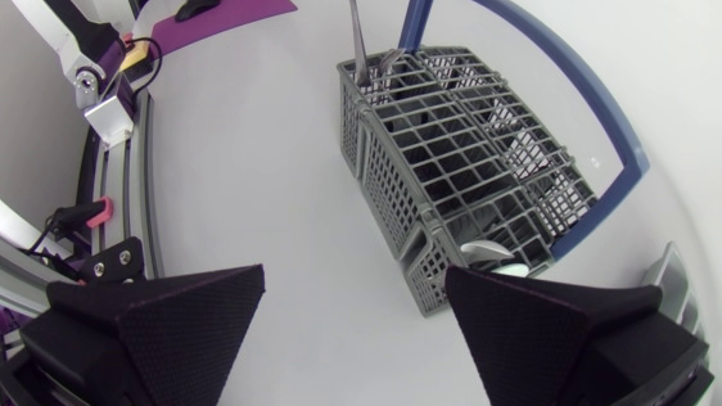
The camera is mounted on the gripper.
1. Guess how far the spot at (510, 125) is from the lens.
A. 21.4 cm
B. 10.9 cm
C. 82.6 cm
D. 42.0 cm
A. 21.4 cm
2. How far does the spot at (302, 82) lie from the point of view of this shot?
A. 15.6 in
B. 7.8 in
A. 15.6 in
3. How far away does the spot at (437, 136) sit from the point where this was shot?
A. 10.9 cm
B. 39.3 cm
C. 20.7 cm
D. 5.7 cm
C. 20.7 cm
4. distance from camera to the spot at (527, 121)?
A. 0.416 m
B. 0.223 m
B. 0.223 m
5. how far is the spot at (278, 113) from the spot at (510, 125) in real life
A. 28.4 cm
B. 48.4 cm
A. 28.4 cm
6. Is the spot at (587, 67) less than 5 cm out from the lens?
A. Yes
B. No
B. No
